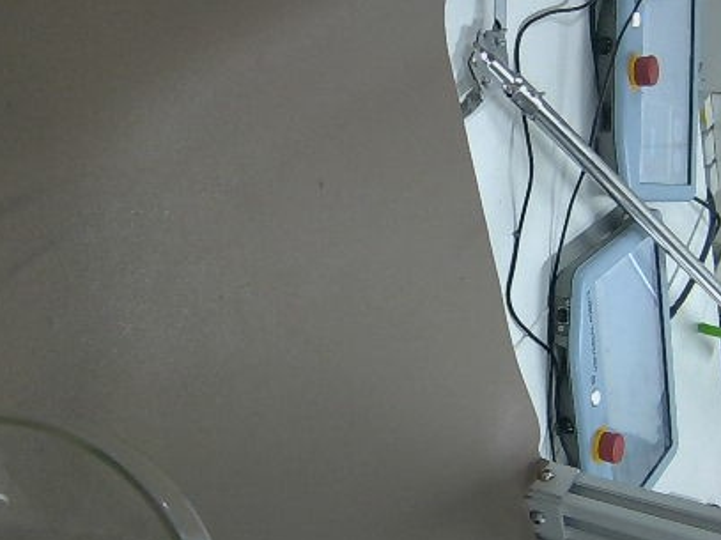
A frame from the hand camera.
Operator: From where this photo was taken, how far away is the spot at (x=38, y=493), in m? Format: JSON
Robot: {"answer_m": 0.252}
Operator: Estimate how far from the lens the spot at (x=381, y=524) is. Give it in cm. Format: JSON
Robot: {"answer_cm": 39.4}
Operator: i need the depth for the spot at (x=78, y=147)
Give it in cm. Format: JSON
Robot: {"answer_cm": 25.4}
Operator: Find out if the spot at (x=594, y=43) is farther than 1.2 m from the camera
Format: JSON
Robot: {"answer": false}
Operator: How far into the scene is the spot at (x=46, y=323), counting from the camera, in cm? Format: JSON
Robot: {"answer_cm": 25.0}
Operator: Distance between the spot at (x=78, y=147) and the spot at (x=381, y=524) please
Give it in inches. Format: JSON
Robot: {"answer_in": 9.2}
